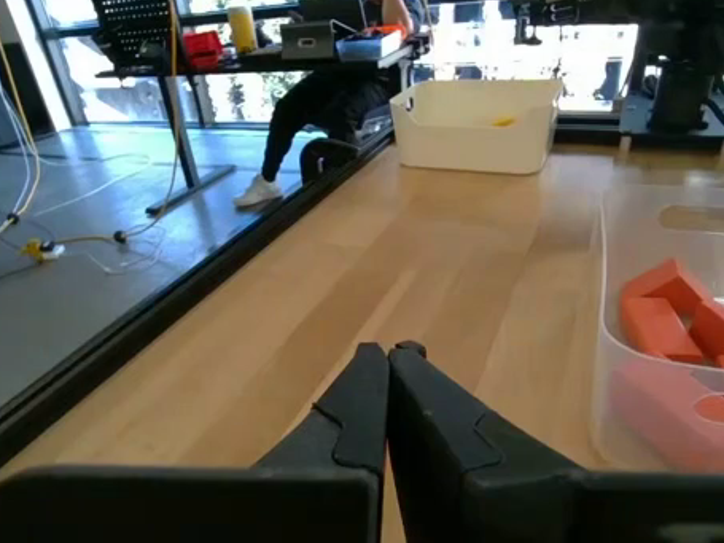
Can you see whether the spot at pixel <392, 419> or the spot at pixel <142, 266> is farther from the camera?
spot at pixel <142, 266>

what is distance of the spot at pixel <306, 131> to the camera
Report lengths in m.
2.91

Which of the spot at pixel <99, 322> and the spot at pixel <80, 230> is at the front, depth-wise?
spot at pixel <99, 322>

